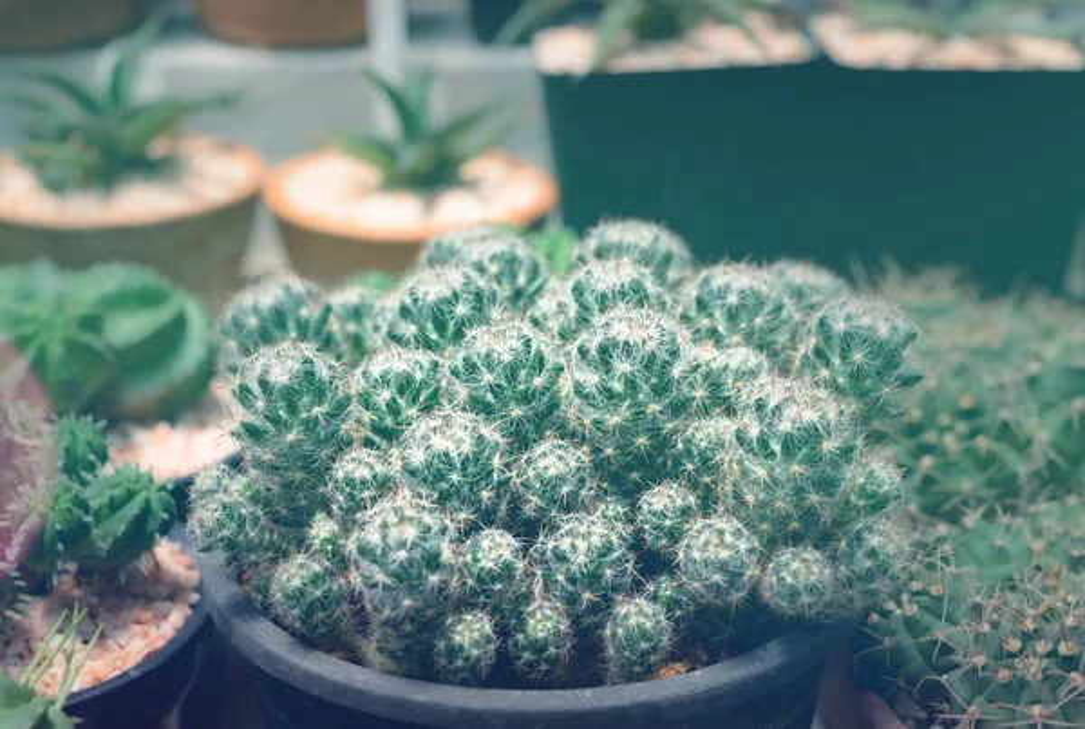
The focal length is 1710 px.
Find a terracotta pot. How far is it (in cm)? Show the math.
Pixel: (369, 241)
Edges: (283, 237), (554, 205)
Span in pixels = √((554 - 283)² + (237 - 205)²) = 273 px
Actual span ≈ 8.2 cm
Distance = focal length · actual span / span in pixels = 1710 · 8.2 / 273 = 51.4 cm
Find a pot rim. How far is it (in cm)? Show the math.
Pixel: (391, 234)
Edges: (268, 208), (554, 205)
Span in pixels = √((554 - 268)² + (208 - 205)²) = 286 px
Actual span ≈ 8.7 cm
Distance = focal length · actual span / span in pixels = 1710 · 8.7 / 286 = 52.0 cm
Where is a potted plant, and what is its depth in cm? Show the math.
Pixel: (398, 189)
Edges: (275, 217), (536, 167)
Span in pixels = √((536 - 275)² + (217 - 167)²) = 266 px
Actual span ≈ 8.3 cm
Distance = focal length · actual span / span in pixels = 1710 · 8.3 / 266 = 53.4 cm
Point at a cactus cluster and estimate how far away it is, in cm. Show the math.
Pixel: (565, 460)
Edges: (196, 492), (890, 411)
Span in pixels = √((890 - 196)² + (492 - 411)²) = 699 px
Actual span ≈ 14.2 cm
Distance = focal length · actual span / span in pixels = 1710 · 14.2 / 699 = 34.7 cm
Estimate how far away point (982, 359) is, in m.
0.43
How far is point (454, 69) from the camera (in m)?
0.59
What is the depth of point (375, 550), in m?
0.33
